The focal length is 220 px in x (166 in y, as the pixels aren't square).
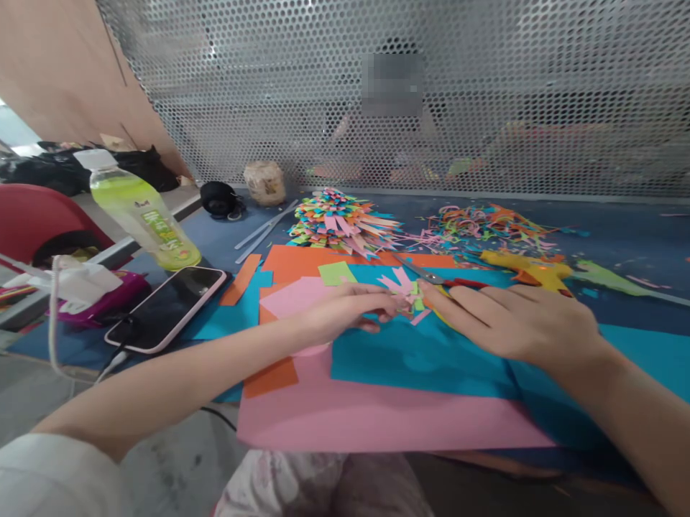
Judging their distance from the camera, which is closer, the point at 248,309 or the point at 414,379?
the point at 414,379

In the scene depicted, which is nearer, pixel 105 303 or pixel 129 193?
pixel 129 193

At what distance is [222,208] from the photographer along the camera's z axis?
459mm

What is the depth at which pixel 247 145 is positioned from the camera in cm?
53.8

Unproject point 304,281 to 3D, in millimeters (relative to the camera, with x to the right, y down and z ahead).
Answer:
(-61, 45, 328)

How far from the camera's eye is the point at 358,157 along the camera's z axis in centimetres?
61.2

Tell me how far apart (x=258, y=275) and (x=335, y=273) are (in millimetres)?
119

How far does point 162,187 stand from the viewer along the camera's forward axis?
227.4cm

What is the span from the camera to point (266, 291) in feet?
1.01

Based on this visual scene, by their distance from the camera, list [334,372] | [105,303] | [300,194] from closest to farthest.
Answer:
1. [334,372]
2. [105,303]
3. [300,194]

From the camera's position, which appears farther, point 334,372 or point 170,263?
point 170,263

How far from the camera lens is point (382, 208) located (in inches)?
21.27

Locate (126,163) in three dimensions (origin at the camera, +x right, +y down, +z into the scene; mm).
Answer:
(-2250, -1306, 2023)

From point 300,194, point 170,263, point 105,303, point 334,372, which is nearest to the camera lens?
point 334,372

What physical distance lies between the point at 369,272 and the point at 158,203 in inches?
12.35

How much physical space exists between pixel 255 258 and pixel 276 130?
1.491 ft

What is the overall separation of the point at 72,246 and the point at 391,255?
1.16 m

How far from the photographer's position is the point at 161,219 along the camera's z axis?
10.36 inches

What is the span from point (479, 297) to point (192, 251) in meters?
0.37

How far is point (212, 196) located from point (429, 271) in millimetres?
469

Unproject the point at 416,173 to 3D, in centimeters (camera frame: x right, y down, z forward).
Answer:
(18.8, -30.4, 64.7)

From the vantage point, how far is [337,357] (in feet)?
0.76

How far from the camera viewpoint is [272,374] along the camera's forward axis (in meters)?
0.22
